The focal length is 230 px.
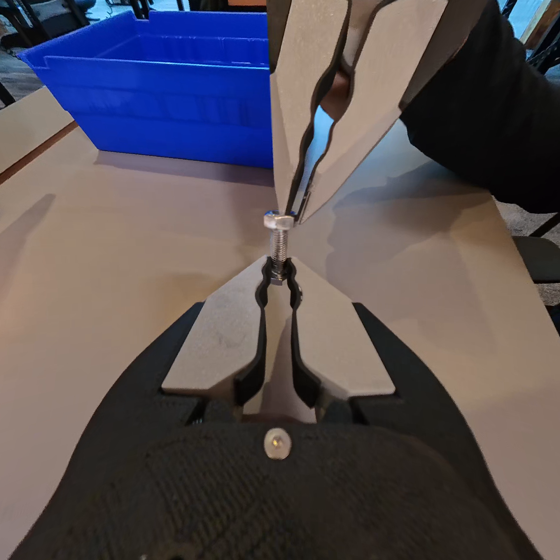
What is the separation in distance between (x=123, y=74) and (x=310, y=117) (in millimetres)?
246

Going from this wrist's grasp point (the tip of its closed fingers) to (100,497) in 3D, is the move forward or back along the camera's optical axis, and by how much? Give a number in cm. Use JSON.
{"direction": "back", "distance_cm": 11.0}

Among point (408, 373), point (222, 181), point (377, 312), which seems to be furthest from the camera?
point (222, 181)

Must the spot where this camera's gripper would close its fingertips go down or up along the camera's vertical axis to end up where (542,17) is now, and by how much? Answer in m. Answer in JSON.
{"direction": "up", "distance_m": 2.683}

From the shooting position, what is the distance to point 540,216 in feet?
4.226

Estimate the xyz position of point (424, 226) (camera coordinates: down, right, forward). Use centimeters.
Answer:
(-5.5, 14.7, 23.9)

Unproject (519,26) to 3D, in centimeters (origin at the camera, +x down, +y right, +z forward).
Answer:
(-312.7, 295.8, 290.0)

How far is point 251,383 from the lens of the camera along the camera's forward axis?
72mm

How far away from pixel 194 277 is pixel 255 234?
0.241 feet

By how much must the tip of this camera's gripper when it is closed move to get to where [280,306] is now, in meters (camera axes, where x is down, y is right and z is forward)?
(0.036, 0.001, 0.040)

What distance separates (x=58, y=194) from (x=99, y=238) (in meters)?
0.106

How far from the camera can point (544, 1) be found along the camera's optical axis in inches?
95.95

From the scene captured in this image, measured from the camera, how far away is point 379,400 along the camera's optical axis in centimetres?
6.2

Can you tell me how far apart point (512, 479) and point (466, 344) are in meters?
0.077

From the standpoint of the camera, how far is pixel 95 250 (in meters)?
0.230

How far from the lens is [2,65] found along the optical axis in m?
2.779

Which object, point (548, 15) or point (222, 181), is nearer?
point (222, 181)

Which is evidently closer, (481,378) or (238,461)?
(238,461)

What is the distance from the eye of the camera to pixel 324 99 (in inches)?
6.11

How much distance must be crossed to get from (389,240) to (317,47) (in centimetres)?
16.9

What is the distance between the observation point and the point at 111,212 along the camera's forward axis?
259 millimetres

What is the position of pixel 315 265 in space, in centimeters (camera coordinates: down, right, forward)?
(-1.4, 3.3, 21.5)

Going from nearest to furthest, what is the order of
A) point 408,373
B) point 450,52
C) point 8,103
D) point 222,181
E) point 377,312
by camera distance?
1. point 408,373
2. point 450,52
3. point 377,312
4. point 222,181
5. point 8,103

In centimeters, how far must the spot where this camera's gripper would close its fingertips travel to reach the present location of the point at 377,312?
9.5

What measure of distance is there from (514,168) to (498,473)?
248mm

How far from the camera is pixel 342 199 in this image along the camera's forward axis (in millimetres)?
264
